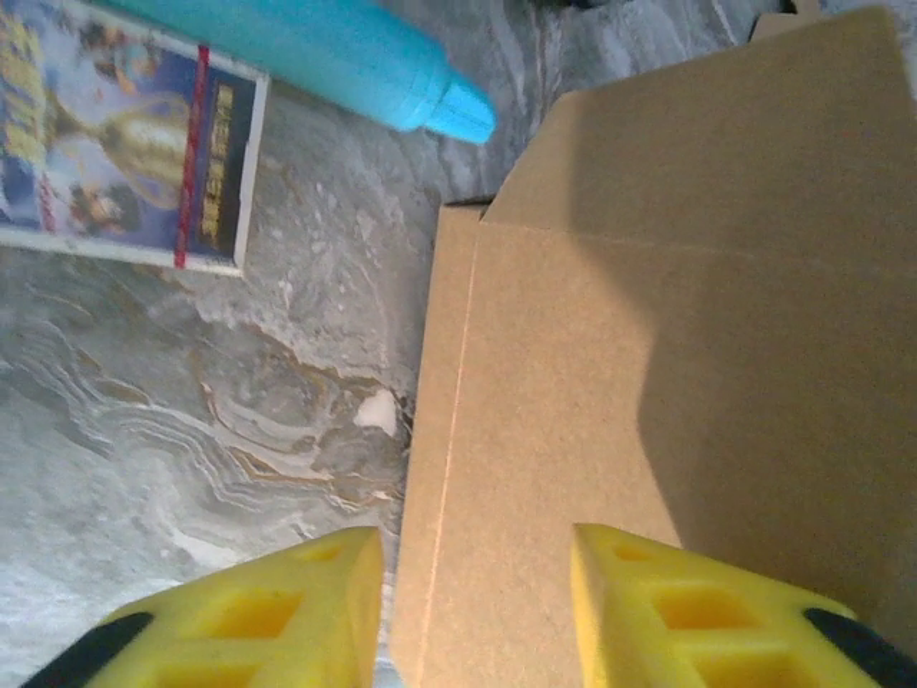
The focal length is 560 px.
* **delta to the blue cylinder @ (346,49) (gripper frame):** Left 0.038 metres; up 0.079 metres; forward 0.118 metres.
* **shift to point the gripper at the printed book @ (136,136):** Left 0.087 metres; up 0.058 metres.
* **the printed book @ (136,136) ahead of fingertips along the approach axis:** 0.082 metres.
